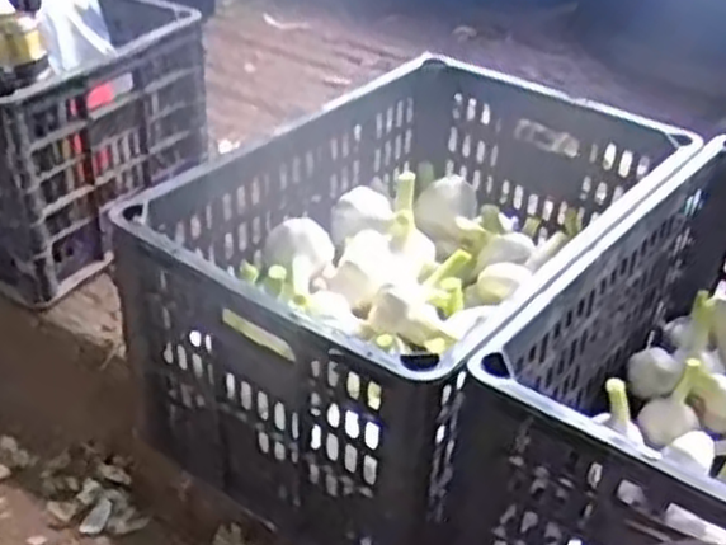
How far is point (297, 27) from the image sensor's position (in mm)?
1622

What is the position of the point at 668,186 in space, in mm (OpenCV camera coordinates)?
(244, -67, 800)

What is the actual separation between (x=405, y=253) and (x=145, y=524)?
1.147ft

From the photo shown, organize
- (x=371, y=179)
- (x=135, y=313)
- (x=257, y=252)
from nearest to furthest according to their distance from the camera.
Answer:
(x=135, y=313) < (x=257, y=252) < (x=371, y=179)

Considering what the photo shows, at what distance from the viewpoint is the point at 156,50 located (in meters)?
1.03

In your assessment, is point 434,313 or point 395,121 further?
point 395,121

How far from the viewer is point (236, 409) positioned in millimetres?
735

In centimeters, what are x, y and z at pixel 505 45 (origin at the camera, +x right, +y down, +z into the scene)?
(22.7, -35.7, 161.7)

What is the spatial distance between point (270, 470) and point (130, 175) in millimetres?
447

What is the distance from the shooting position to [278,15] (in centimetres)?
168.8

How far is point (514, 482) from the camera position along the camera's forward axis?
64.0 cm

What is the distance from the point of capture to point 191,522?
34.97 inches

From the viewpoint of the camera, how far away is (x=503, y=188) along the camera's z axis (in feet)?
3.32

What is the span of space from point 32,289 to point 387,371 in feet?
1.69

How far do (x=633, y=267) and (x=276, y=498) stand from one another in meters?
0.34

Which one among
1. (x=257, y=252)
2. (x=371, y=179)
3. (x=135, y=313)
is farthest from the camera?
(x=371, y=179)

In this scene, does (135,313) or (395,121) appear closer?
(135,313)

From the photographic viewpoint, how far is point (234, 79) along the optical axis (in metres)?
1.48

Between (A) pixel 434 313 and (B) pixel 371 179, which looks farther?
(B) pixel 371 179

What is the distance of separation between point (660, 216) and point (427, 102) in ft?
0.94

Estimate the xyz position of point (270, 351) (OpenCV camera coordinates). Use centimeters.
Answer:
(-6.4, 5.6, 67.2)

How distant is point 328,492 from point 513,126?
42.6cm

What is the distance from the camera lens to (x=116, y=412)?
37.27 inches
